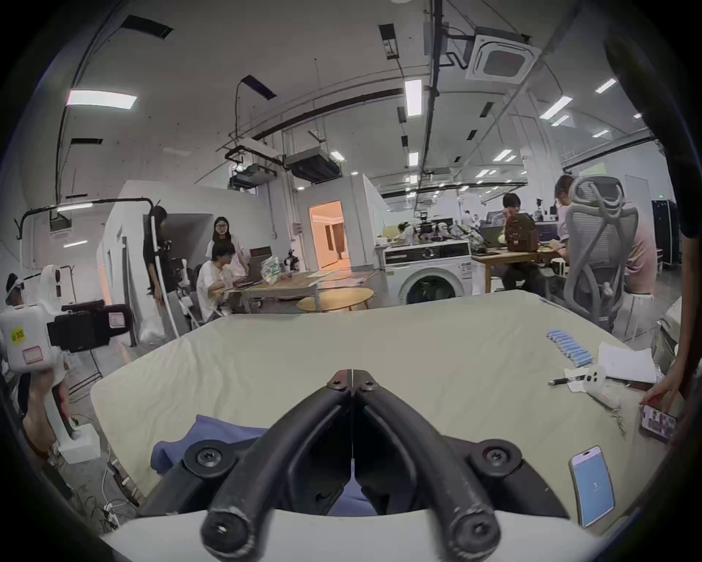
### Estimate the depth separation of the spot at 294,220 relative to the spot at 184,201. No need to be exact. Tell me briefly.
Depth-wise, the spot at 294,220 exceeds the spot at 184,201 by 2.7 m.

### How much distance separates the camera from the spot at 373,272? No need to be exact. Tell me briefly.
From where the picture was taken, the spot at 373,272 is about 5.9 m away.

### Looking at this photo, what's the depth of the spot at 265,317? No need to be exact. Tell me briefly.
In this image, the depth of the spot at 265,317 is roughly 1.2 m.

